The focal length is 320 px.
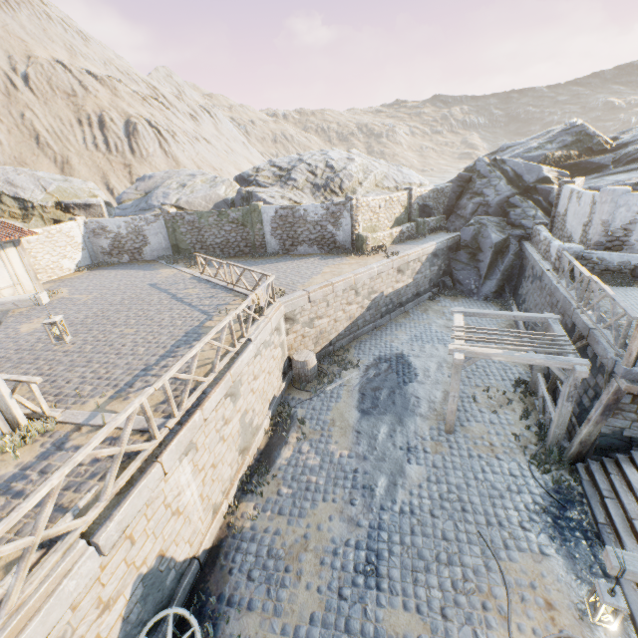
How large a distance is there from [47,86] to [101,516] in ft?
207

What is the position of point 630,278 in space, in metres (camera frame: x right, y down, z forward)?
(11.36, -1.47, 11.63)

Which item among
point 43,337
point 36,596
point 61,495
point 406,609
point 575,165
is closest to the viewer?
point 36,596

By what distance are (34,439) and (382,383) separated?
10.5 metres

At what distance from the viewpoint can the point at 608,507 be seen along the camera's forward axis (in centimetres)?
734

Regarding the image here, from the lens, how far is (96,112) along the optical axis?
44.4 m

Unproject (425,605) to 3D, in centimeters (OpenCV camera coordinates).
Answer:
(208, 562, 625)

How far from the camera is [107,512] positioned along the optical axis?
498 centimetres

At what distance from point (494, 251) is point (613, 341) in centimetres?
1294

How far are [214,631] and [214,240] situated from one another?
766 inches

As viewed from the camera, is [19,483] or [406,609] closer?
[19,483]

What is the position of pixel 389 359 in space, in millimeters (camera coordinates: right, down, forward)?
(3172, 1822, 14398)

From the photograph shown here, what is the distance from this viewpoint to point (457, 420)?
1068 cm

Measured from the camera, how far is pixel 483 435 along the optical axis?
10.0 m

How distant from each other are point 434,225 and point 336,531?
21.8 meters

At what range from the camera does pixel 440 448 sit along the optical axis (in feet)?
31.8

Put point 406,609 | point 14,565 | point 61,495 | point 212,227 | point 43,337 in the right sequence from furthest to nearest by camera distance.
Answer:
point 212,227 → point 43,337 → point 406,609 → point 61,495 → point 14,565

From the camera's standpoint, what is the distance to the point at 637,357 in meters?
7.14

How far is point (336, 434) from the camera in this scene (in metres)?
10.5

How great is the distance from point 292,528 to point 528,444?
729 centimetres

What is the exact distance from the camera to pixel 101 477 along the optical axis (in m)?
5.62

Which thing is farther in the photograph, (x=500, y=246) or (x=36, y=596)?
(x=500, y=246)

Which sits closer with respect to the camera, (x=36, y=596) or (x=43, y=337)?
(x=36, y=596)
